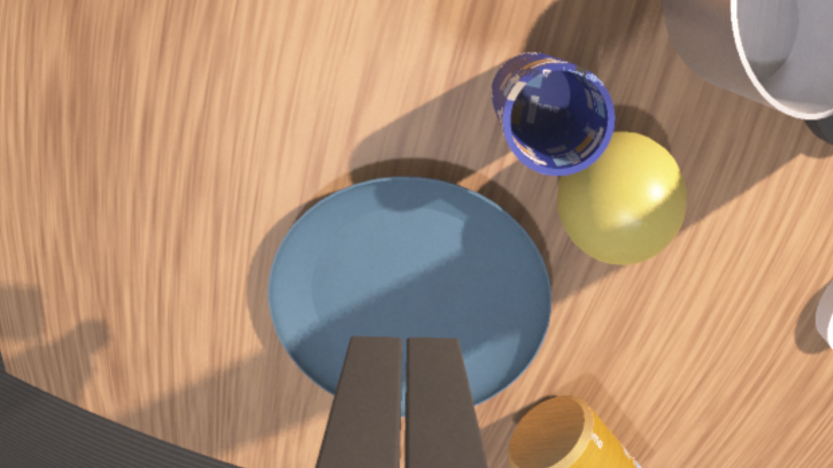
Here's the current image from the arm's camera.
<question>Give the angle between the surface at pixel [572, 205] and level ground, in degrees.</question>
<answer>66 degrees.</answer>
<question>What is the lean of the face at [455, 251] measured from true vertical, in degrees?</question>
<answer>90 degrees.</answer>
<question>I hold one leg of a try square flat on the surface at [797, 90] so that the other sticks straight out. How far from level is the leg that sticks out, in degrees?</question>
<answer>0 degrees.</answer>
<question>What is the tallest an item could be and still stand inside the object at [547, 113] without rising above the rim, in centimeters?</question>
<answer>6.2 cm.</answer>
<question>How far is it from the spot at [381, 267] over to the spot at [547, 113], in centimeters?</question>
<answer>12.9 cm.</answer>
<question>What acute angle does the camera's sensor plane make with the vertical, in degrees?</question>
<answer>65 degrees.</answer>
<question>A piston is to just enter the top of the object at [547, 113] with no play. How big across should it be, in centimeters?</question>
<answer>4.1 cm.</answer>
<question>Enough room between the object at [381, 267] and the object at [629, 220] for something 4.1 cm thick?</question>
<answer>No.</answer>
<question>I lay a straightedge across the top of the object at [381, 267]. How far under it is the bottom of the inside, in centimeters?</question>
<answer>1.6 cm.</answer>
